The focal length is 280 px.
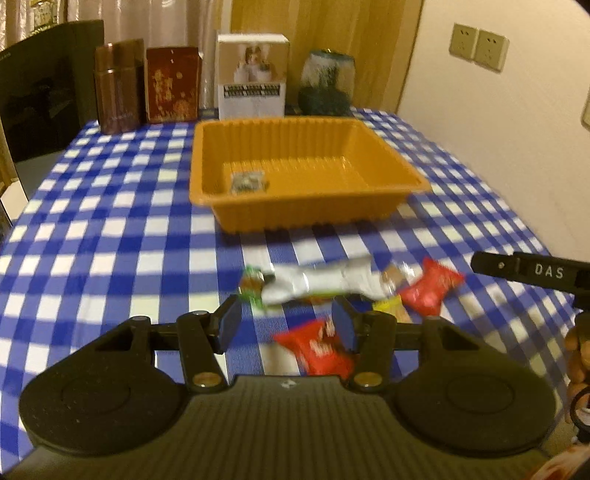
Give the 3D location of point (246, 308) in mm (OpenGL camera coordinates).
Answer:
(-36, -65, -234)

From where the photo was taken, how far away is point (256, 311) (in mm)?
233

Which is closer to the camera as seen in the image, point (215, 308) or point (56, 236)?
point (215, 308)

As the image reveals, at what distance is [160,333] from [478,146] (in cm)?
67.3

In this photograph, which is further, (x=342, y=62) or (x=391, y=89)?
(x=391, y=89)

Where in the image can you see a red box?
(171, 85)

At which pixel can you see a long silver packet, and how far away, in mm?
[320, 282], 241 mm

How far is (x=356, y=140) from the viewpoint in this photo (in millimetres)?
432

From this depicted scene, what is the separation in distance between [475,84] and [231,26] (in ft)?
1.882

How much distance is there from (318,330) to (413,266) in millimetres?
156

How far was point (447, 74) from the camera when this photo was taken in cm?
52.5

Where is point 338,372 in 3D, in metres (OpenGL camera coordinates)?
(0.036, -0.097, -0.174)

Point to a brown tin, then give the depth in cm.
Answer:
(118, 88), 40.6 cm

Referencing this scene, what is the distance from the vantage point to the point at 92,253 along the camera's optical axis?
245 millimetres

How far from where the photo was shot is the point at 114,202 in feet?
1.022

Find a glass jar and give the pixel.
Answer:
[326,85]

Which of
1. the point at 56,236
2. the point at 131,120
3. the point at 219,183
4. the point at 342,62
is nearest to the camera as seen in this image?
the point at 56,236

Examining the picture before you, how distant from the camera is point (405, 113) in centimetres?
71.9

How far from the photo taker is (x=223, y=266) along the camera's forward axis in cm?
26.6

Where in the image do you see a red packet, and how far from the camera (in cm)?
(431, 288), 23.7 cm

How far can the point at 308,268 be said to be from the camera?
25.0 centimetres

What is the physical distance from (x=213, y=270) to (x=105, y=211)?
17.7cm

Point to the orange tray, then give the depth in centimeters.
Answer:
[295, 209], 28.9 centimeters
